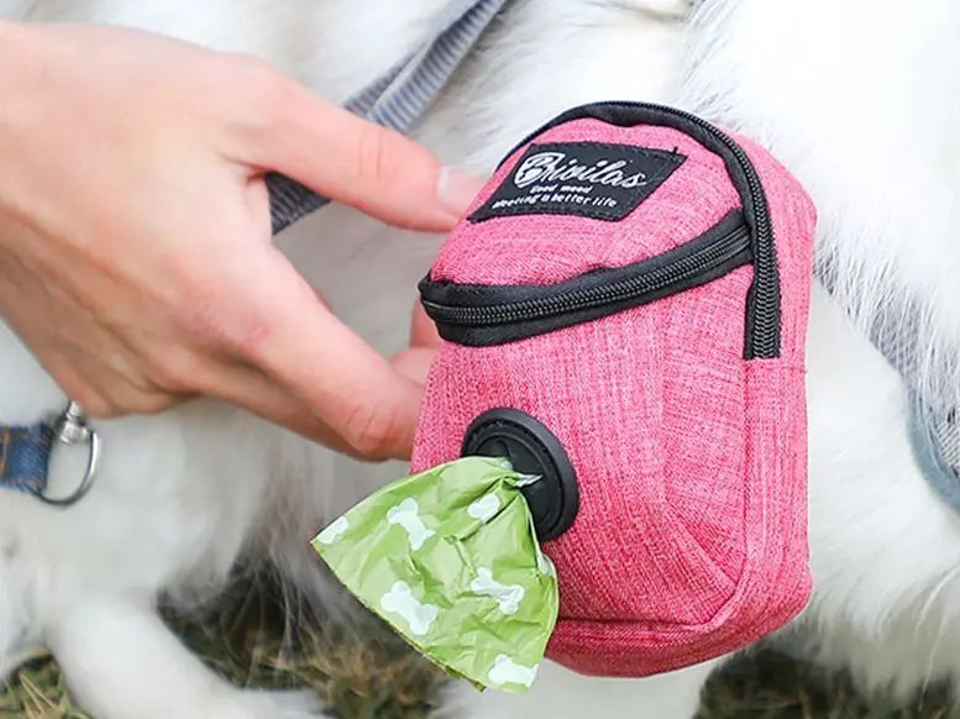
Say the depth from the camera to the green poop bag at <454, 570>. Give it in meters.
0.54 meters
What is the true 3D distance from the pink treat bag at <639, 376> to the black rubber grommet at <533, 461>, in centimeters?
3 centimeters
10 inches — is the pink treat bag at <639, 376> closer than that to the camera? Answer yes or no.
no
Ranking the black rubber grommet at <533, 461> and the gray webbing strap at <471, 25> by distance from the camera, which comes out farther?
the gray webbing strap
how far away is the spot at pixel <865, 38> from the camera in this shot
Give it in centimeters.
64 centimeters
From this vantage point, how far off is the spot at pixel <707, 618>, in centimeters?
56 centimeters
